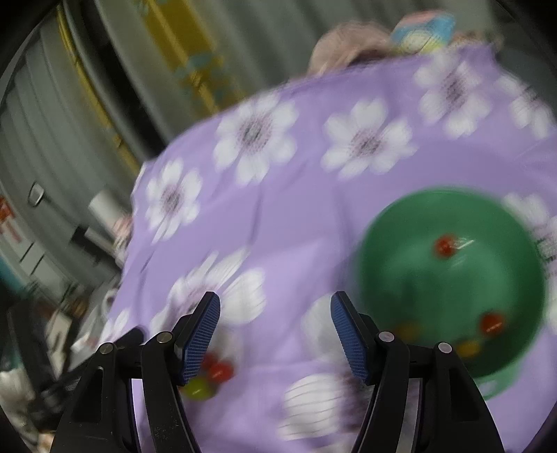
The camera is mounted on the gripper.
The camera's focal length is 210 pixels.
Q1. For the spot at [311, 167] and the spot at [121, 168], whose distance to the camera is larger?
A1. spot at [121, 168]

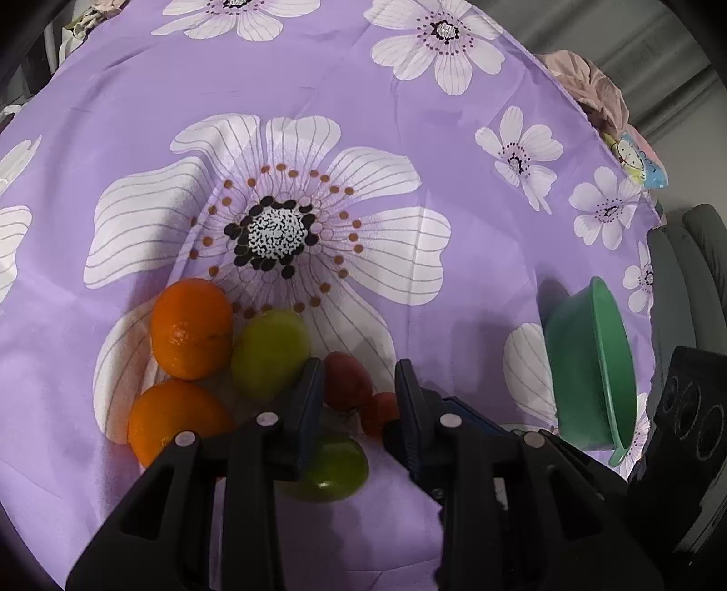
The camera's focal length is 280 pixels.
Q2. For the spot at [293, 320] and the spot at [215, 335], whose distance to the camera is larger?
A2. spot at [293, 320]

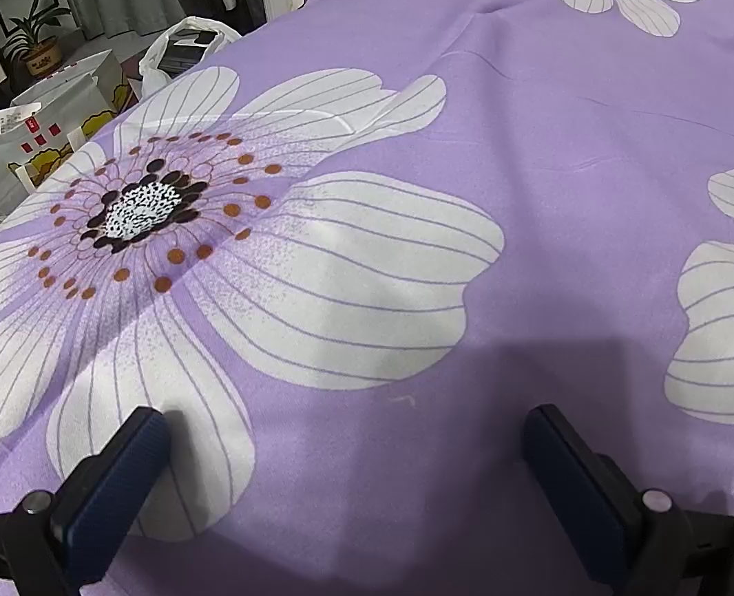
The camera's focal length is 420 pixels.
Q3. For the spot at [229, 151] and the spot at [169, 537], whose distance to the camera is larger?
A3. spot at [229, 151]

